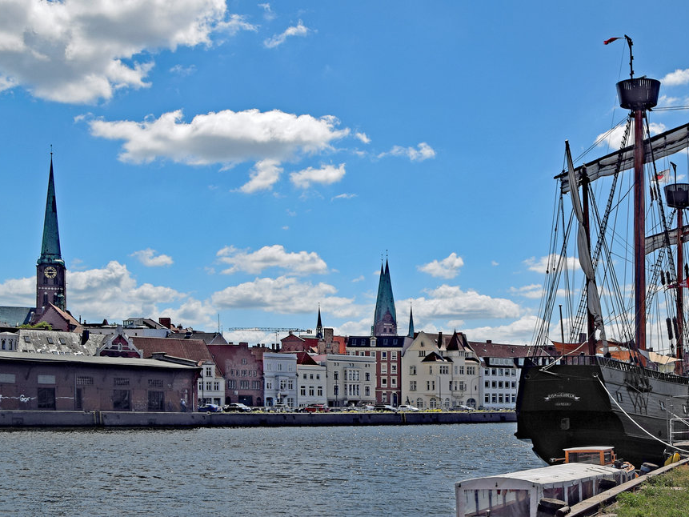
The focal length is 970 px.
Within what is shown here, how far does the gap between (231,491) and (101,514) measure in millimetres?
7721

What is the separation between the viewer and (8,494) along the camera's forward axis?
38.6 metres

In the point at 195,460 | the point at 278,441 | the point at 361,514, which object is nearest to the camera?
the point at 361,514

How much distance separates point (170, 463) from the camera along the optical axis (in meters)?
53.0

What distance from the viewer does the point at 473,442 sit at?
257 feet

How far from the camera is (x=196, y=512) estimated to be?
111 ft

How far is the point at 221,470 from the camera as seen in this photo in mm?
49337

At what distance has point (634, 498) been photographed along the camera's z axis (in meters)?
22.4

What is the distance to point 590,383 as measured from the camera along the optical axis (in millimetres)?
42626

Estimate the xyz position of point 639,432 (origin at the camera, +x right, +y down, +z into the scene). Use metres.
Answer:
(13.24, 7.81, 43.51)

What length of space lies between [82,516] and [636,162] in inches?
1543

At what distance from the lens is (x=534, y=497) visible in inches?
874

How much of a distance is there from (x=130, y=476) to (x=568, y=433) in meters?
20.4

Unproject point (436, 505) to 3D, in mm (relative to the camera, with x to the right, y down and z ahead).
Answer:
(3336, 8946, 35222)

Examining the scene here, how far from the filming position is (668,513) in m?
19.9

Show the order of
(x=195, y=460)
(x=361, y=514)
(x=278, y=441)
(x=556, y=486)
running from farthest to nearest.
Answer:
(x=278, y=441)
(x=195, y=460)
(x=361, y=514)
(x=556, y=486)

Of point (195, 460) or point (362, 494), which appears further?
point (195, 460)

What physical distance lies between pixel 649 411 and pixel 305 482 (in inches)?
668

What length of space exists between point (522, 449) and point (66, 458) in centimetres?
3259

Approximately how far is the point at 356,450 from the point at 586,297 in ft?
77.0

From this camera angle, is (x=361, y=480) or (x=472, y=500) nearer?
(x=472, y=500)

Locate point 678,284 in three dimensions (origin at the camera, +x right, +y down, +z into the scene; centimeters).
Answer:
(2648, 206, 7677)
